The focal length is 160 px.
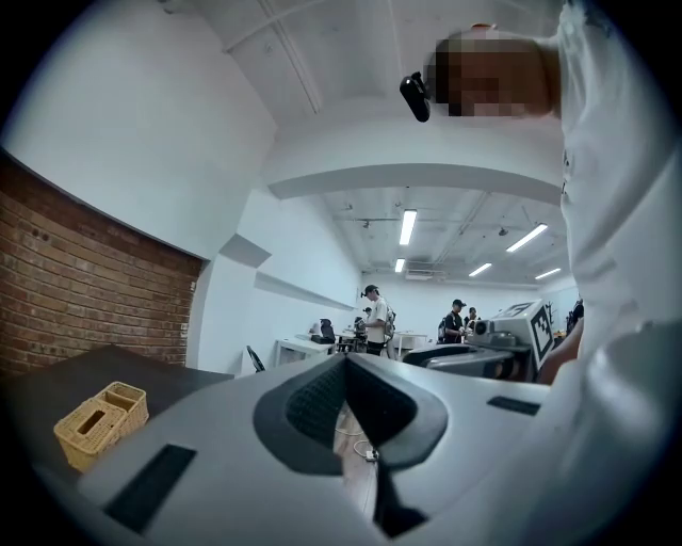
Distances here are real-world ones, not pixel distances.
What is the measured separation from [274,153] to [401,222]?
2329 millimetres

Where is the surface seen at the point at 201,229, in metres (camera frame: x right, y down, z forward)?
(-0.939, -0.301, 0.862)

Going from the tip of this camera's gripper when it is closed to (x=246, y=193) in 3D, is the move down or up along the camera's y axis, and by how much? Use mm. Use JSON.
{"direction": "up", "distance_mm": 656}

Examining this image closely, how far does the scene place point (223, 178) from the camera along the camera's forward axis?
0.945 metres

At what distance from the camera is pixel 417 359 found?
6.41 inches

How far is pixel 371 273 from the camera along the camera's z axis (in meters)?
4.832

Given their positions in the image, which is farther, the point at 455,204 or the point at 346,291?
the point at 346,291

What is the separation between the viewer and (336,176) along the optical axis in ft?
3.414

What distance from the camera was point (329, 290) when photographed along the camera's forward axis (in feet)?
9.609

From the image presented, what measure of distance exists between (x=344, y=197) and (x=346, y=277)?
188.4cm

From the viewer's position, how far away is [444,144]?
31.43 inches

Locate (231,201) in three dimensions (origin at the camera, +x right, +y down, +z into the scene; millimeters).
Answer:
(-863, -579, 1057)

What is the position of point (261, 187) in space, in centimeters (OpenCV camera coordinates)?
(-63.1, -69.0, 110.2)

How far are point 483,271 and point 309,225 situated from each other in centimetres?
506.3

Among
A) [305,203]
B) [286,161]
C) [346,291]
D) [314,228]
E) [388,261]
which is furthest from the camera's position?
[388,261]

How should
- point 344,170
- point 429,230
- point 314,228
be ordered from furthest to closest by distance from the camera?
point 429,230 > point 314,228 > point 344,170

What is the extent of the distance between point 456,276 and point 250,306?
5058 mm

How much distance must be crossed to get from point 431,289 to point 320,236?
355.7cm

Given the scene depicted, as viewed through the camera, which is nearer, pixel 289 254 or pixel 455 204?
pixel 289 254

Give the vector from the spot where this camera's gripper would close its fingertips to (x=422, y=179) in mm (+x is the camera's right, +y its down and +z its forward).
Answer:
(540, -698, 823)

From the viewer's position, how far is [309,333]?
262.4cm

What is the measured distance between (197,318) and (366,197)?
255.1 centimetres

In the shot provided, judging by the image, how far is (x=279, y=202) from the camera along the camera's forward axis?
133.3 centimetres

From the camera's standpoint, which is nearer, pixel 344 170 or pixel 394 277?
pixel 344 170

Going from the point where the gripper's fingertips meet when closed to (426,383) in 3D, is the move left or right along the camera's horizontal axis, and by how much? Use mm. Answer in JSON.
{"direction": "right", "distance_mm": 30}

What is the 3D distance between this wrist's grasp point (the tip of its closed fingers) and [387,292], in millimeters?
4672

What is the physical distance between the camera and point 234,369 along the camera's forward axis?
105.6 cm
